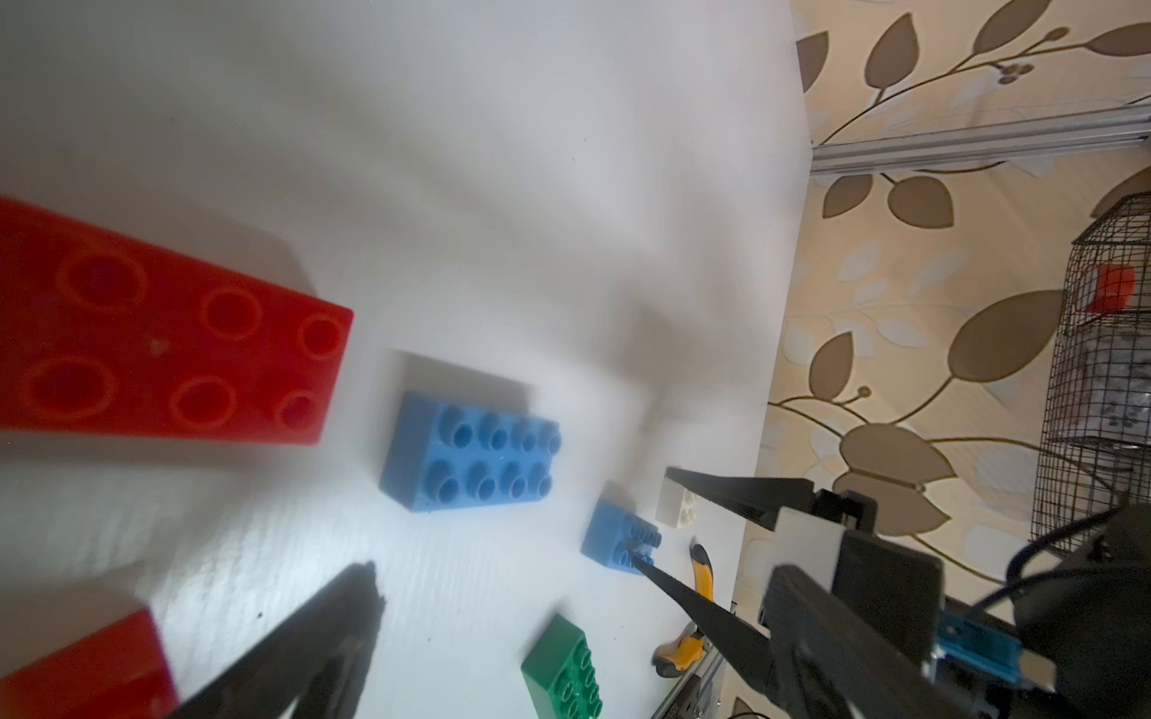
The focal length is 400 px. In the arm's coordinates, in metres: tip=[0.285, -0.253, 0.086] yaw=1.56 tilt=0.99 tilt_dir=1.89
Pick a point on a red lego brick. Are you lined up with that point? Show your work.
Red lego brick: pixel (150, 343)
Going straight down, the gripper lands at: (438, 513)
Gap right in the picture ≈ -0.055 m
Gap up in the picture ≈ 0.057 m
Picture right, in the arm's axes = (cos(yaw), sin(yaw)) = (cos(1.56), sin(1.56)) = (0.011, 1.000)
Picture up, in the arm's axes = (-sin(yaw), cos(yaw)) = (-1.000, 0.011)
Move = gap right × picture right + gap up × picture up = -0.055 × (0.011, 1.000) + 0.057 × (-1.000, 0.011) = (-0.058, -0.054) m
New position = tip + move = (0.285, -0.253) + (-0.058, -0.054) = (0.227, -0.307) m
Length of the move = √((-0.058)² + (-0.054)²) = 0.079 m
Lined up (within 0.02 m)? 0.079 ≥ 0.02, so no
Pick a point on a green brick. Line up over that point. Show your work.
Green brick: pixel (557, 670)
Going straight down, the gripper lands at: (438, 513)
Gap right in the picture ≈ 0.065 m
Gap up in the picture ≈ -0.115 m
Picture right, in the arm's axes = (cos(yaw), sin(yaw)) = (cos(1.56), sin(1.56)) = (0.011, 1.000)
Picture up, in the arm's axes = (-sin(yaw), cos(yaw)) = (-1.000, 0.011)
Move = gap right × picture right + gap up × picture up = 0.065 × (0.011, 1.000) + (-0.115) × (-1.000, 0.011) = (0.116, 0.064) m
New position = tip + move = (0.285, -0.253) + (0.116, 0.064) = (0.401, -0.189) m
Length of the move = √(0.116² + 0.064²) = 0.132 m
Lined up before the move (within 0.02 m)? 0.132 ≥ 0.02, so no
